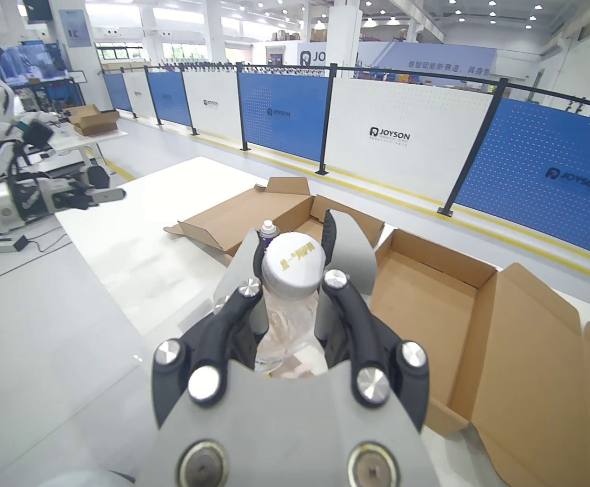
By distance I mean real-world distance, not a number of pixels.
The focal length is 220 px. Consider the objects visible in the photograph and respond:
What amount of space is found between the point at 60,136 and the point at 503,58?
499.8 cm

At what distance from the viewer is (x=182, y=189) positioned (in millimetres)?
796

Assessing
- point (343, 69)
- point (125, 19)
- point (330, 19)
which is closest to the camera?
point (343, 69)

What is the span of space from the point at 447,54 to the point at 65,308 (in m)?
4.75

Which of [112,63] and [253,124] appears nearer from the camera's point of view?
[253,124]

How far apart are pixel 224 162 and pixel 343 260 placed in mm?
3407

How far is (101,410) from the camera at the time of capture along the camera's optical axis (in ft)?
2.94

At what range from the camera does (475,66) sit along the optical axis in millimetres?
2579

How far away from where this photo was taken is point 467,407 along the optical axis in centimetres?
27.2

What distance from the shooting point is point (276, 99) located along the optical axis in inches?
105.29

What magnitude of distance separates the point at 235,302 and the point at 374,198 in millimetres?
2474

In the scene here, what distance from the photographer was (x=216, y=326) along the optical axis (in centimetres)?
7.5

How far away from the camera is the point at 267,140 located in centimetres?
314.4

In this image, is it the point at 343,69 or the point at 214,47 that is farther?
the point at 214,47

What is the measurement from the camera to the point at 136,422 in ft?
2.90

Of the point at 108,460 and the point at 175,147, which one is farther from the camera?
the point at 175,147

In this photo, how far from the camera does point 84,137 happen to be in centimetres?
188.6

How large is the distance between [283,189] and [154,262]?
41.3 centimetres

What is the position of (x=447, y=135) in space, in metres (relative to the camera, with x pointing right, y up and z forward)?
(1.292, 0.917, 1.807)

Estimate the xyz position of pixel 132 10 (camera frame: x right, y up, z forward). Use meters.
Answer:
(-3.588, 5.132, 4.128)

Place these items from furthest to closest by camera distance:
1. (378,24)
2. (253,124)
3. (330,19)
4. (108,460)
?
(378,24)
(330,19)
(253,124)
(108,460)

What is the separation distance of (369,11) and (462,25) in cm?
164.5

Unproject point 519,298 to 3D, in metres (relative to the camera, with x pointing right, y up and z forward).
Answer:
(0.410, -0.102, 0.388)
